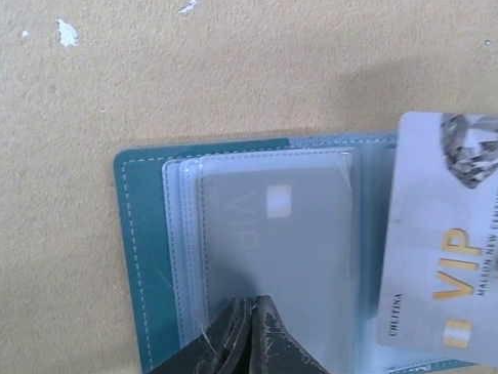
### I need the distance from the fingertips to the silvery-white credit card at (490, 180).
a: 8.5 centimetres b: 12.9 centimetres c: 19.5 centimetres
a: 8.5 centimetres

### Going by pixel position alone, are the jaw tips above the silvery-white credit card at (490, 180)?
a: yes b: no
b: no

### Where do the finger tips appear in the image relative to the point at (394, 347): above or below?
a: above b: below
a: above

